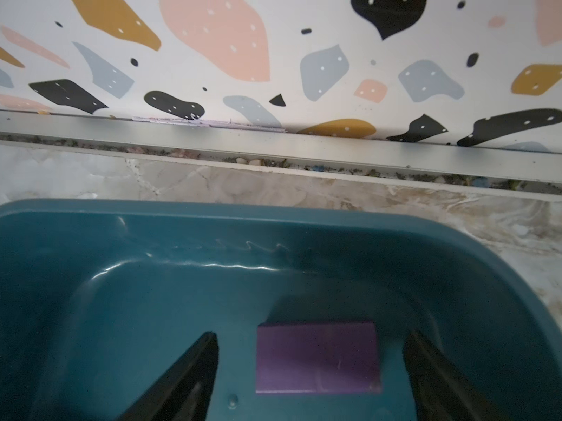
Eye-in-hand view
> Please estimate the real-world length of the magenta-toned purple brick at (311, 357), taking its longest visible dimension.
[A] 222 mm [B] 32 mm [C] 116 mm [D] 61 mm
[D]
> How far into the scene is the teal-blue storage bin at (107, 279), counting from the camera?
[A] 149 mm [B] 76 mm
[A]
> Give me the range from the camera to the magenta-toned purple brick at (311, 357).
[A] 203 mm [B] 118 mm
[B]
